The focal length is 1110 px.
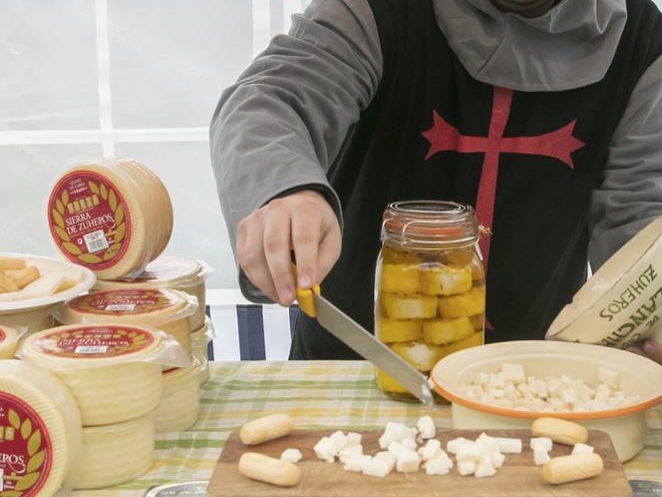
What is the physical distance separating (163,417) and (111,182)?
0.36 meters

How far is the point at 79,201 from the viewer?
1.69 meters

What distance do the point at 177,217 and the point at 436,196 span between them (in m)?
1.77

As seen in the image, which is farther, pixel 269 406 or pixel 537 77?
pixel 537 77

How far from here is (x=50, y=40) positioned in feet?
11.8

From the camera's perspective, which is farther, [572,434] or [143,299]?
[143,299]

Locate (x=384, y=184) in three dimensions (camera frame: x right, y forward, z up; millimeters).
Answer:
(110, 2274, 132)

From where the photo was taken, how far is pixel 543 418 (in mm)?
1257

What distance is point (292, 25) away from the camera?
215 cm

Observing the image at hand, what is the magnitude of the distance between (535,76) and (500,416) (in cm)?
97

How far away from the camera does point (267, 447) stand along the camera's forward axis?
1.23 metres

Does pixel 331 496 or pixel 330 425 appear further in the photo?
pixel 330 425

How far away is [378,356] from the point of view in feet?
4.79

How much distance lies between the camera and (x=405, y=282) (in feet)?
5.12

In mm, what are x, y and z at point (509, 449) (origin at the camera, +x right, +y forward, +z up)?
(193, 1191, -218)

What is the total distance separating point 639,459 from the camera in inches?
55.8

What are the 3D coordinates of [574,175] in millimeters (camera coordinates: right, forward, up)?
(497, 2220, 149)

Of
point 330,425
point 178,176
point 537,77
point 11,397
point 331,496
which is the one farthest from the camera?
point 178,176

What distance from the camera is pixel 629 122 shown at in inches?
87.8

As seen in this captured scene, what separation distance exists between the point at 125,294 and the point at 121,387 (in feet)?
0.91

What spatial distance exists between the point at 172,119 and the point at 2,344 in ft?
7.64

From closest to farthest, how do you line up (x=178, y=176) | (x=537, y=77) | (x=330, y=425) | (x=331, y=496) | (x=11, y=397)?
(x=331, y=496), (x=11, y=397), (x=330, y=425), (x=537, y=77), (x=178, y=176)

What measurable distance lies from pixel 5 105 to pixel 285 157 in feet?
7.49
